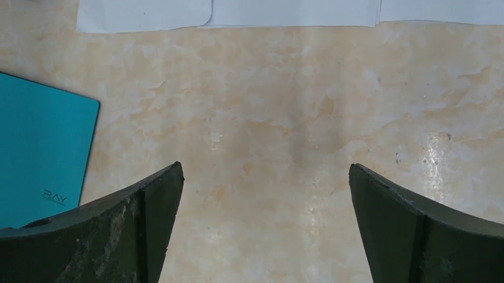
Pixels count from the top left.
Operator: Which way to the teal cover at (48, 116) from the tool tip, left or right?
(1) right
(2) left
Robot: (2)
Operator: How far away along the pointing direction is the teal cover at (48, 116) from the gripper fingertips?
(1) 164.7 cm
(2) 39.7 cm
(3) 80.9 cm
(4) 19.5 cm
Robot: (4)
